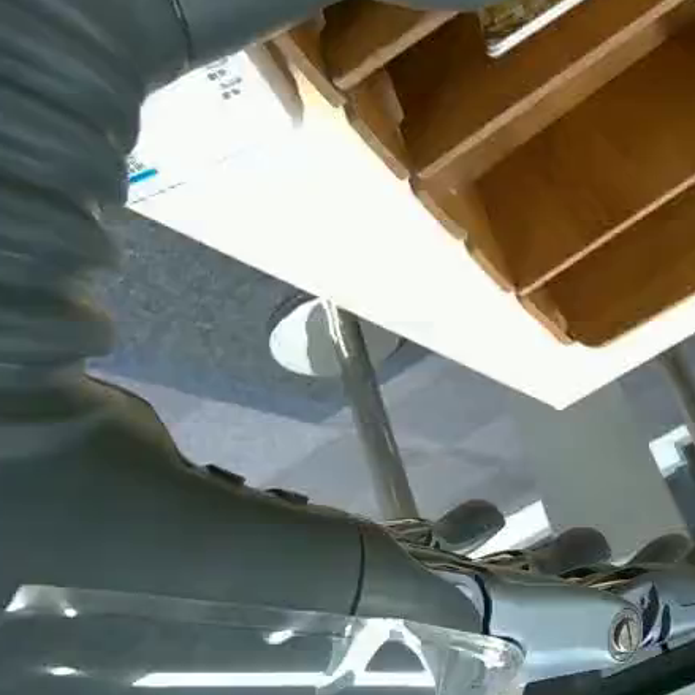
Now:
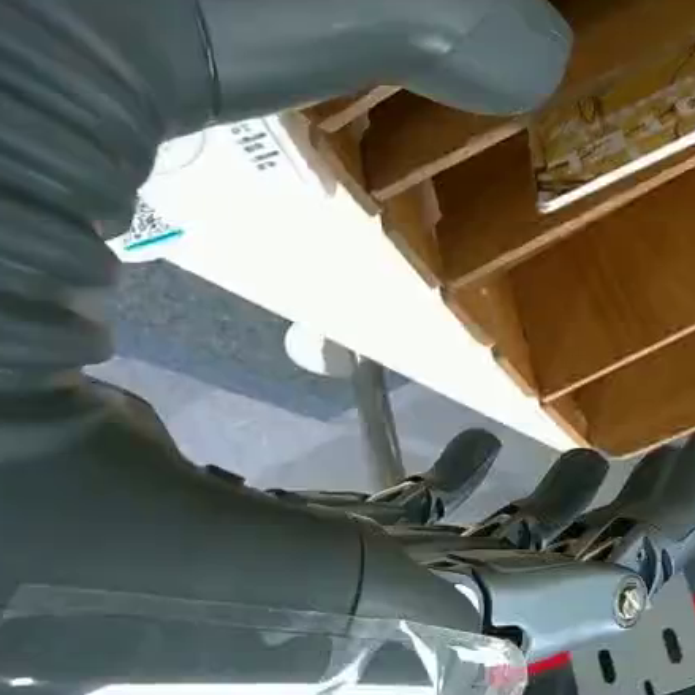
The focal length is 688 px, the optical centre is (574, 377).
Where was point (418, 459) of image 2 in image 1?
[417, 456]
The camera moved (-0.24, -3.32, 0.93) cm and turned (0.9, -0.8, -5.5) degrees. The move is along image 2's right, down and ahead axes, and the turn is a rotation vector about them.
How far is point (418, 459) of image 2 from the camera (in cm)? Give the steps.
Match in image 1: (417, 456)
Lens distortion: small
Corrected for the turn = (417, 456) rotated by (-0.9, 0.8, 5.5) degrees = (419, 452)
Disparity in y = 452 − 459 = -7 px, too small to triangulate
Depth ≈ 255.1 cm
